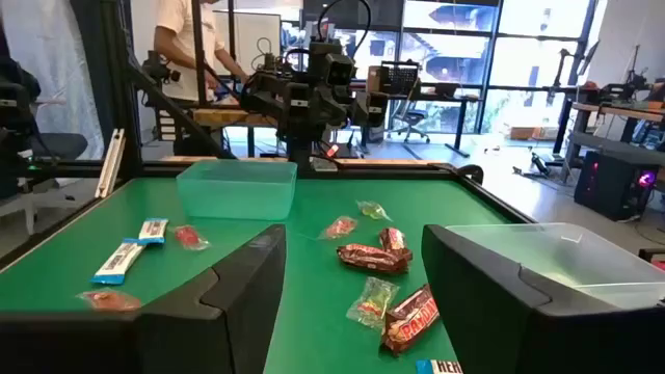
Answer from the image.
Query: 70 mm forward along the gripper axis — would that still leave it short of the dark brown candy bar at [411, 316]? (Y/N)
Result: Y
Query: Tell me the sideways offset of the dark brown candy bar at [411, 316] relative to the end effector. Give it in millimetres.
Result: Approximately 63 mm to the right.
Query: Robot, how far up or down in your own frame do you need to shift to line up with the dark brown candy bar at [411, 316]? Give it in millimetres.
Result: Approximately 165 mm down.
